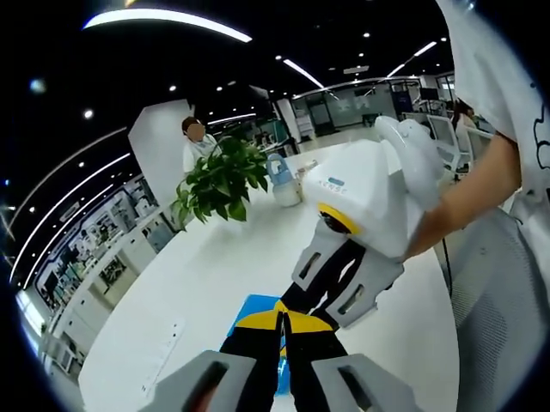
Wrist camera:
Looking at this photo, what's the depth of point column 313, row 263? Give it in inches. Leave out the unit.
6.0

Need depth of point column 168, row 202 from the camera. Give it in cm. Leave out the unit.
258.8

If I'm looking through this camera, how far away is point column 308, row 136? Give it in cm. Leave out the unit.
483.7

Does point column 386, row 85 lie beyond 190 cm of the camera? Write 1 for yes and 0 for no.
1

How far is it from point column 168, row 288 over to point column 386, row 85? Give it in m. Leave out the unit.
6.158

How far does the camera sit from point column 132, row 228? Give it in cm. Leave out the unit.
198.4

